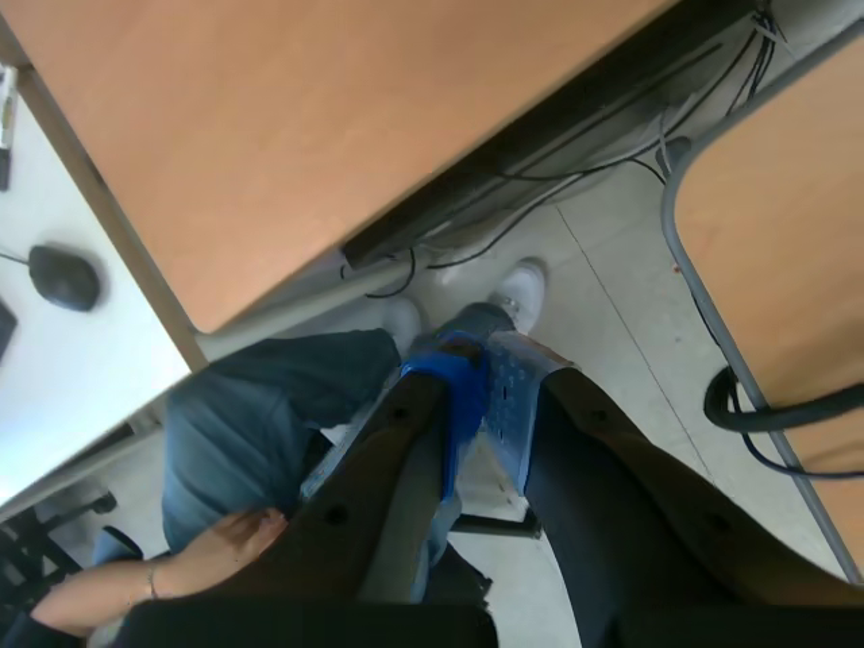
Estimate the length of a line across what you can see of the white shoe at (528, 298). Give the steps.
Physical size ≈ 10.3 cm
Endpoints: (506, 276), (540, 310)
Size in the image = √((540 − 506)² + (310 − 276)²) = 48 px
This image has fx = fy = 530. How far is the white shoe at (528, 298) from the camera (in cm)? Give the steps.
Distance from the camera = focal length × physical size / size in the image = 530 × 10.3 / 48 = 113.7 cm
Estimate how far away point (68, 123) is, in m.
0.547
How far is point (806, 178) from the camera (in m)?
0.312
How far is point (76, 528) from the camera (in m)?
2.082
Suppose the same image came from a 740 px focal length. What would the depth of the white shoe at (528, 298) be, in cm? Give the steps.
Distance from the camera = focal length × physical size / size in the image = 740 × 10.3 / 48 = 158.8 cm
